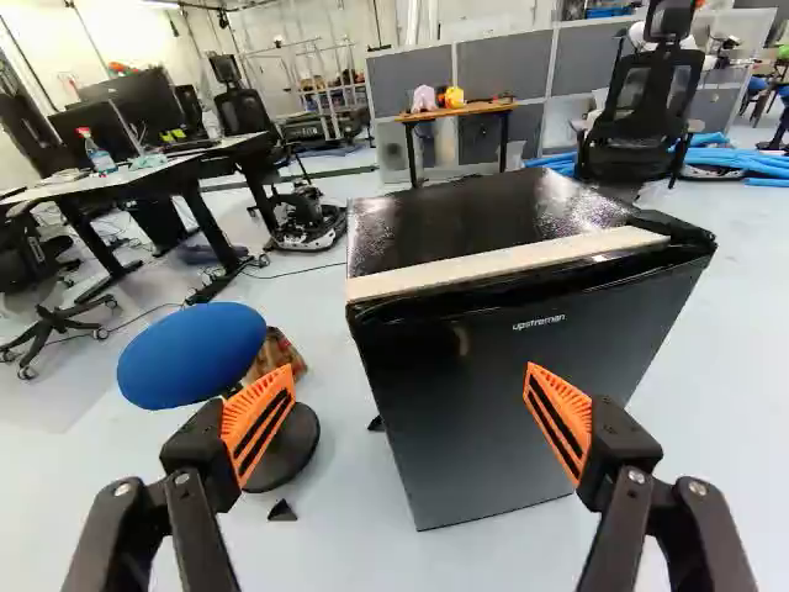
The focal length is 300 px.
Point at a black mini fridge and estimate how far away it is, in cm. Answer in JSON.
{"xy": [481, 276], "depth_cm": 36.1}
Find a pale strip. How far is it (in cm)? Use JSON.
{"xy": [502, 262], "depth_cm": 37.9}
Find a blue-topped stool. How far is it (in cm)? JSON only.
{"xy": [192, 357], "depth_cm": 61.8}
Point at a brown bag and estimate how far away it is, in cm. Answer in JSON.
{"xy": [277, 352], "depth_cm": 115.7}
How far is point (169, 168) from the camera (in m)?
1.415
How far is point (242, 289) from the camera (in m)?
1.965
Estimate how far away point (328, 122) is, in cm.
482.6
